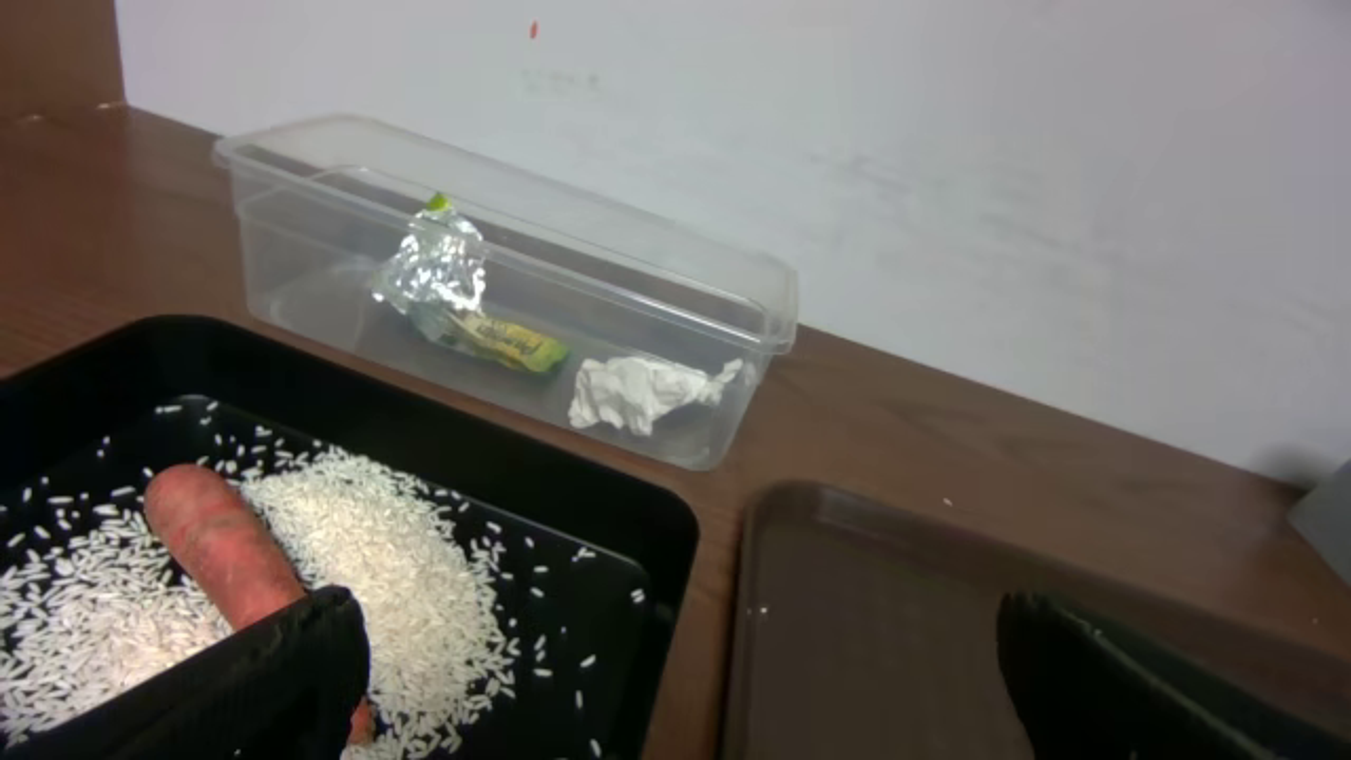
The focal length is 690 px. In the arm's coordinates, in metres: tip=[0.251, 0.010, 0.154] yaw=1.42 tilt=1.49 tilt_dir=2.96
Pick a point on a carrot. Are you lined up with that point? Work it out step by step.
Carrot: at (214, 535)
Where the gripper would land if lowered straight down: below the picture
Offset right in the picture: about -0.130 m
Offset up in the picture: about 0.117 m
Picture right, in the arm's axes = (cos(yaw), sin(yaw)) = (cos(1.42), sin(1.42)) = (0.150, 0.989)
Picture up, in the arm's axes = (-sin(yaw), cos(yaw)) = (-0.989, 0.150)
Move = offset right * picture right + offset up * picture up = -0.130 * (0.150, 0.989) + 0.117 * (-0.989, 0.150) = (-0.135, -0.111) m
Target = tip + move = (0.251, 0.010) + (-0.135, -0.111) = (0.116, -0.101) m
Distance to move = sqrt((-0.135)^2 + (-0.111)^2) = 0.175 m
Lined up (within 0.02 m)? 0.175 >= 0.02, so no
